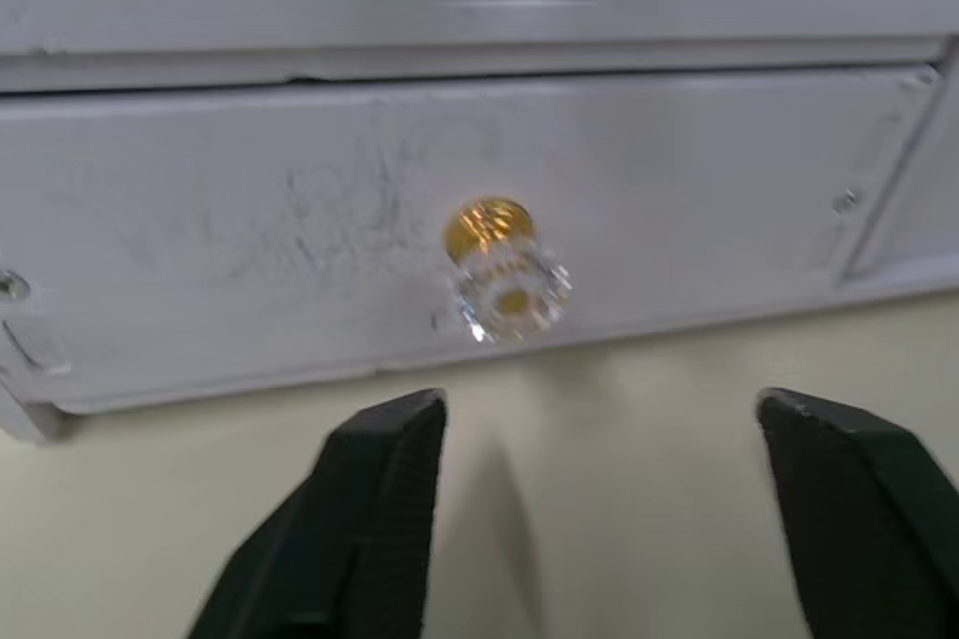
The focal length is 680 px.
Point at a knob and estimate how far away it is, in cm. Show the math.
Pixel: (509, 283)
Endpoints: (469, 205), (534, 335)
Apparent size = √((534 − 469)² + (335 − 205)²) = 145 px
Real size ≈ 2.3 cm
Depth = focal length × real size ÷ apparent size = 680 × 2.3 ÷ 145 = 10.8 cm
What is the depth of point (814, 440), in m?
0.080
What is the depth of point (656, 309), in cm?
13.1
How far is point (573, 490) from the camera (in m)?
0.120
